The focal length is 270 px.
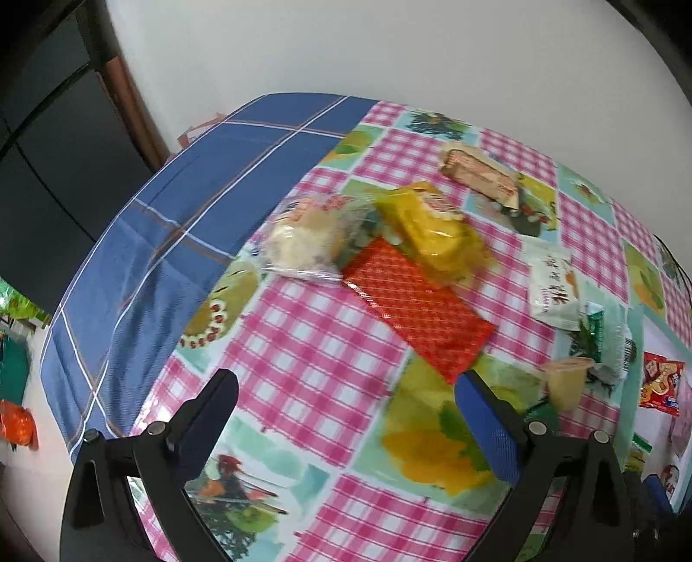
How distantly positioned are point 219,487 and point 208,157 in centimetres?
41.6

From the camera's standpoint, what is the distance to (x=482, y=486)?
13.2 cm

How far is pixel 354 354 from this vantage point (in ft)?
0.607

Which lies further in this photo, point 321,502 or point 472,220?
point 472,220

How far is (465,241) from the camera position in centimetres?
17.5

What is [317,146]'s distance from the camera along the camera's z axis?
1.001ft

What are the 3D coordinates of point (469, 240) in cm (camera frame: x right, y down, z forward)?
(9.0, -4.1, 17.5)

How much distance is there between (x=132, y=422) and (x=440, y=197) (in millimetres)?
330

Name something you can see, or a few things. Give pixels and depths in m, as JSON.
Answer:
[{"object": "pale bun", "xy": [305, 238], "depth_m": 0.179}, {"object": "jelly cup", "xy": [565, 383], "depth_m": 0.133}, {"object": "red packet", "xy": [418, 309], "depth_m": 0.184}, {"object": "yellow packet", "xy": [433, 227], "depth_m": 0.177}, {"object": "brown bar", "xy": [480, 175], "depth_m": 0.219}, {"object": "white sachet", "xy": [552, 288], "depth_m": 0.174}]

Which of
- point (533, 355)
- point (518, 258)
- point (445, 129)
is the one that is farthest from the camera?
point (445, 129)

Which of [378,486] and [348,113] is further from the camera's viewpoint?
[348,113]

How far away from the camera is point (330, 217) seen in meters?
0.187

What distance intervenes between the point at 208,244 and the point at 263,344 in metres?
0.129

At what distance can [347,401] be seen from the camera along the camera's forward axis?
17.0 cm

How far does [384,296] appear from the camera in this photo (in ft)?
0.623

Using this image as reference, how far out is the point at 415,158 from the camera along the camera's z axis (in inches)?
10.81

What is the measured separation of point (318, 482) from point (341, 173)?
0.948ft

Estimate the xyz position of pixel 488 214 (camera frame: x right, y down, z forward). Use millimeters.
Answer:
(145, -84, 232)
